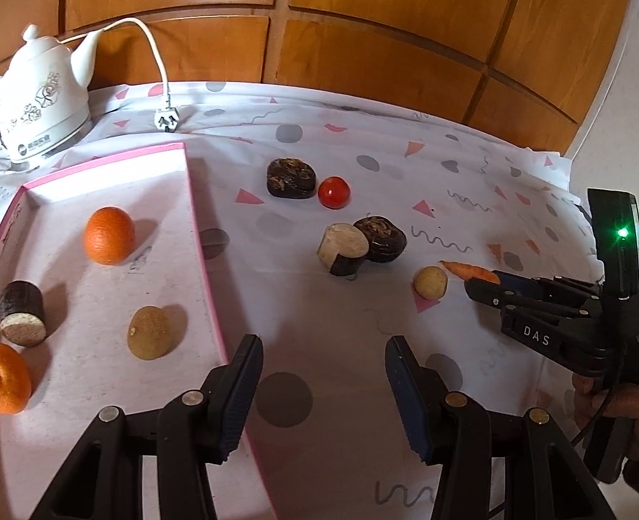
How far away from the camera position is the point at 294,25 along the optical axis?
1.100 ft

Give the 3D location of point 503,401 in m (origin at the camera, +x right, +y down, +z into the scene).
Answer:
(0.128, 0.098, 0.158)

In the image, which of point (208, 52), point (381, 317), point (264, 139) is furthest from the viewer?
point (208, 52)

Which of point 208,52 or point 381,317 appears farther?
point 208,52

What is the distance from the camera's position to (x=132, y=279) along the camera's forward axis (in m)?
0.165

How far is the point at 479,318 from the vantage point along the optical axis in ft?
0.681

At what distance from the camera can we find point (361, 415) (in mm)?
143

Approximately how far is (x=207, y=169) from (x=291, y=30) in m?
0.277

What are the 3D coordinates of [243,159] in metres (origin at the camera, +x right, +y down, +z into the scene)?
(-0.077, -0.102, 0.280)

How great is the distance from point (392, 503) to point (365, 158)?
33.1 cm

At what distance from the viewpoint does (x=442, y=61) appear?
39.1 cm

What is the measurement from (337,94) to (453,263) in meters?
0.330

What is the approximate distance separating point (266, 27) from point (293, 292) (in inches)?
15.62

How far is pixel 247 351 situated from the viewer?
0.331 ft

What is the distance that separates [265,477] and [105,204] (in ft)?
0.783

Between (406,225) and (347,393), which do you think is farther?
(406,225)

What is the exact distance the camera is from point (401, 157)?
0.351 metres

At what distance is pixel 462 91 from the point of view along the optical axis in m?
0.433

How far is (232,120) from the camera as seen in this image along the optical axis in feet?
1.122

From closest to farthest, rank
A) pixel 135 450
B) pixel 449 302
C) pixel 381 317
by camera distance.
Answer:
pixel 135 450 < pixel 381 317 < pixel 449 302

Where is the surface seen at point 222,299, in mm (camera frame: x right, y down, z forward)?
(-59, 24, 172)

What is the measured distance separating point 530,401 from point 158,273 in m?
0.280

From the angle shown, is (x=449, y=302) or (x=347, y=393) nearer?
(x=347, y=393)
